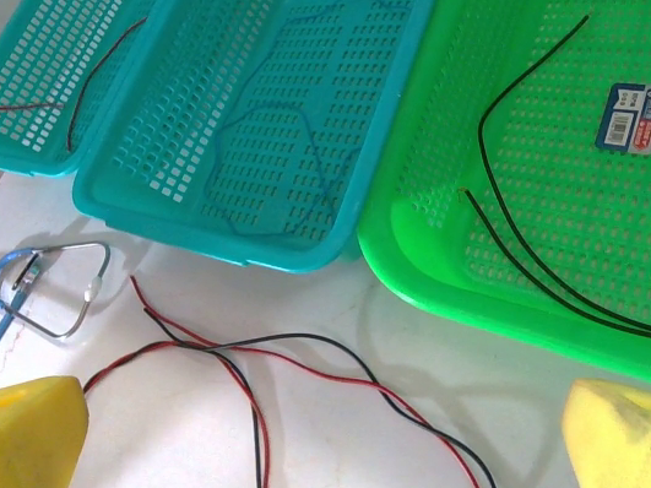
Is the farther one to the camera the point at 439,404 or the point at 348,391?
the point at 348,391

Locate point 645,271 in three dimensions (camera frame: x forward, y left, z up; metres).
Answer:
(0.300, -0.198, -0.017)

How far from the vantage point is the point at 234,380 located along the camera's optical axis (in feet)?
1.28

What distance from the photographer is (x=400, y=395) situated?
33.5cm

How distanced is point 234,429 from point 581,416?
0.33 metres

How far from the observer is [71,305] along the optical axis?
493 mm

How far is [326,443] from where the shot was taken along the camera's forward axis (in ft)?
1.12

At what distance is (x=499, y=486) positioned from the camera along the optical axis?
0.29 m

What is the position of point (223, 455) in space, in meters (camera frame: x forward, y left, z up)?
(0.370, 0.078, -0.161)

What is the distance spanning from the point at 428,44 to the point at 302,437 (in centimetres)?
28.3

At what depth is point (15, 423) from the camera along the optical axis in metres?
0.07

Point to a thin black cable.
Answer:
(516,83)

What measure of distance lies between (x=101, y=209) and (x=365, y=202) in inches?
8.49

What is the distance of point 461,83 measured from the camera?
13.49 inches

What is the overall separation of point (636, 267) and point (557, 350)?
0.12 m

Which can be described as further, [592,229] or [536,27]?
[536,27]

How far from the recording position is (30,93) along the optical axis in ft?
1.90
